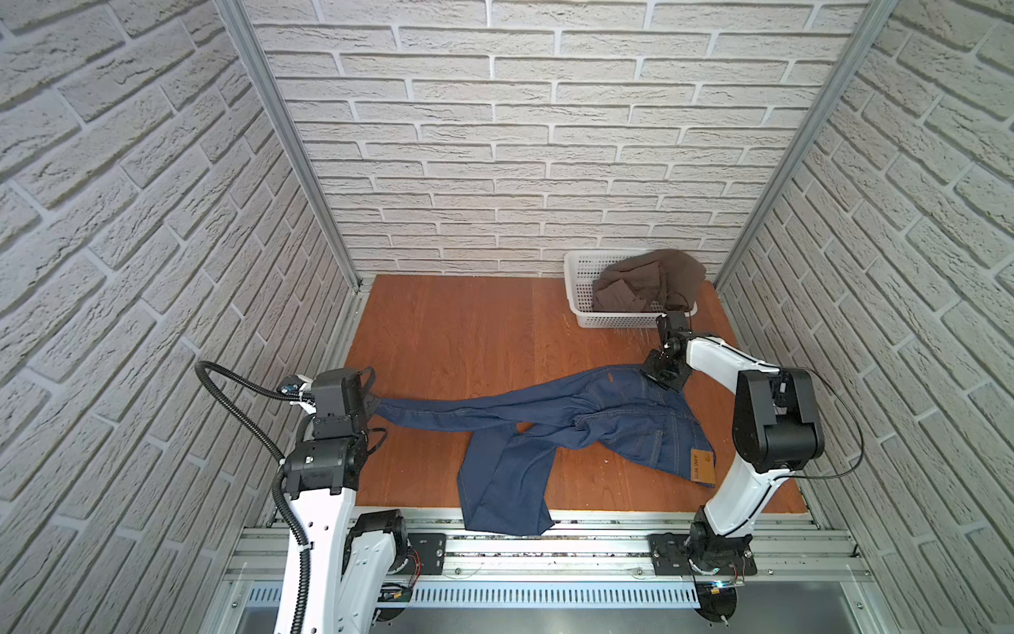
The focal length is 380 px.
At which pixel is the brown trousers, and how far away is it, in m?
(657, 280), 1.132 m
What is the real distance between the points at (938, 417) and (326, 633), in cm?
91.9
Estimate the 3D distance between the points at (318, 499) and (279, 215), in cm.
70.3
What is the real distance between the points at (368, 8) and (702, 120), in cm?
74.7
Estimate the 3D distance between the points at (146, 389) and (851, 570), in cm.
127.3
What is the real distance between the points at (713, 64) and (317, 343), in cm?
116.8
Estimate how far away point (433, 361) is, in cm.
106.0
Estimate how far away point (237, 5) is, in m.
0.708
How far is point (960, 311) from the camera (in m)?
0.585
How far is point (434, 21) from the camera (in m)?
0.739
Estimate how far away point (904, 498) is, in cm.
67.2
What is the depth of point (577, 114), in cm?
88.4
